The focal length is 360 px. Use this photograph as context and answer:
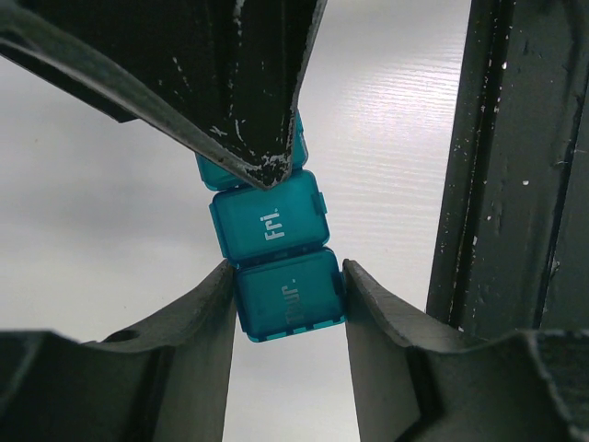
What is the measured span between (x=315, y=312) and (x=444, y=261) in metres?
0.203

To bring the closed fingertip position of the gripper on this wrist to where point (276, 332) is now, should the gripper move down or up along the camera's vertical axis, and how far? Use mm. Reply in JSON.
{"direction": "down", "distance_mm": 22}

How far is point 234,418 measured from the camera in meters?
0.333

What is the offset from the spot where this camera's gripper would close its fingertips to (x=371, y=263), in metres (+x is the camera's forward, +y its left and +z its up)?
(0.152, -0.063, -0.016)

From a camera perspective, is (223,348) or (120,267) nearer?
(223,348)

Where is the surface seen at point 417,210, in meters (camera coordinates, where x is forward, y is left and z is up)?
(0.292, -0.097, 0.011)

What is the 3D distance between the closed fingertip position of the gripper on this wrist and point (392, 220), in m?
0.167

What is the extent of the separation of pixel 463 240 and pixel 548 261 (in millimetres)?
66

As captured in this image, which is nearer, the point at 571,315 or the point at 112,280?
the point at 571,315

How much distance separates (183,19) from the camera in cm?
6.5

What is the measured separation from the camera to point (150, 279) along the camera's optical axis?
1.058 ft

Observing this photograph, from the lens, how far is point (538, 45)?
0.867 ft

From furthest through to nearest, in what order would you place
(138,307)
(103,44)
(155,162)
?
(138,307)
(155,162)
(103,44)

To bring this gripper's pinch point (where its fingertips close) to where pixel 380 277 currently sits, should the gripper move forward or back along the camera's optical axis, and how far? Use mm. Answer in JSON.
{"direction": "forward", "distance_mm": 153}

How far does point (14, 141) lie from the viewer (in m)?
0.319

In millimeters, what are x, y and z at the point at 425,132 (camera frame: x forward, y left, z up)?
(283, -101, 72)

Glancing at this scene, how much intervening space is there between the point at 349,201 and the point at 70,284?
0.876 ft

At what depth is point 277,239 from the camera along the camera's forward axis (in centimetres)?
12.9

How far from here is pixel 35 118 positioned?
1.029ft

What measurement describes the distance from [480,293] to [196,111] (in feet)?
0.943

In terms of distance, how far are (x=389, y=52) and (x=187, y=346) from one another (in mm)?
274

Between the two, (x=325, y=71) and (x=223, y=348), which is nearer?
(x=223, y=348)

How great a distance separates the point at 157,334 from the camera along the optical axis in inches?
2.96

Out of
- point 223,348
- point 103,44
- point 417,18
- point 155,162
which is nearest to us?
point 103,44

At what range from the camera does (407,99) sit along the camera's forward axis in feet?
0.922

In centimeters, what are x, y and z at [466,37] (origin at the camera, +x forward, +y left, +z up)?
(27.3, -12.9, 14.3)

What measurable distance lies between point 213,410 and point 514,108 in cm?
29.2
